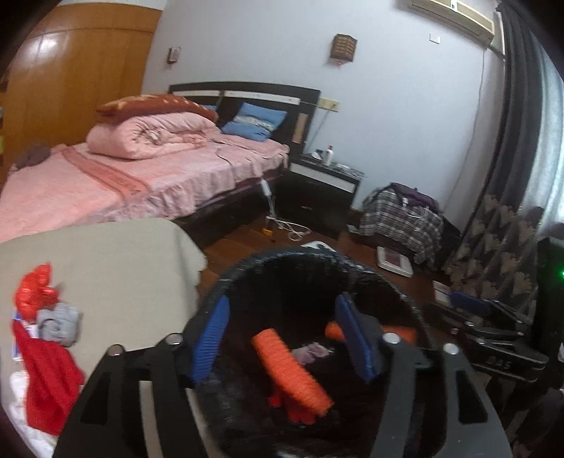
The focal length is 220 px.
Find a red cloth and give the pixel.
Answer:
[49, 384]

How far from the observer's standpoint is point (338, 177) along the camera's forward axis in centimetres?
130.8

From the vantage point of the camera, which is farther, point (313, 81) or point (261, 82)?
point (261, 82)

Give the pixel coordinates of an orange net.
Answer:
(291, 370)

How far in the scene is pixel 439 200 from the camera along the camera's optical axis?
1371mm

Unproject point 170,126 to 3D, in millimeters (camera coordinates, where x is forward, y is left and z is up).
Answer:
(937, 604, 613)

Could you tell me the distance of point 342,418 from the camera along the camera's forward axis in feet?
0.754

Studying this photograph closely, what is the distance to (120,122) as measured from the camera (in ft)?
2.296

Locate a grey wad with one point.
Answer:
[60, 322]

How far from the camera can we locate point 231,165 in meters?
1.080

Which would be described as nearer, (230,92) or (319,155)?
(319,155)

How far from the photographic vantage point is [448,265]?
1.255 meters

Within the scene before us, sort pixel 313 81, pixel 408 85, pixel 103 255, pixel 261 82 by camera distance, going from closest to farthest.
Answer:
1. pixel 103 255
2. pixel 408 85
3. pixel 313 81
4. pixel 261 82

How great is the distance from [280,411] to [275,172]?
1.484 meters

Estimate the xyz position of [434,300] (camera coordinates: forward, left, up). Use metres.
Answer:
(1.113, -1.000, -0.397)

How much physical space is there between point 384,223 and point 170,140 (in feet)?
4.756

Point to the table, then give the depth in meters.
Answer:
(116, 268), 0.258 meters

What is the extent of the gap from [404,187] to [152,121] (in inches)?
63.58

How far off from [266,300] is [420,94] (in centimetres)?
178.5

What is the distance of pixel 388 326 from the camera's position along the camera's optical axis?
326mm

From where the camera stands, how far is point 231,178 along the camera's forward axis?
3.636ft
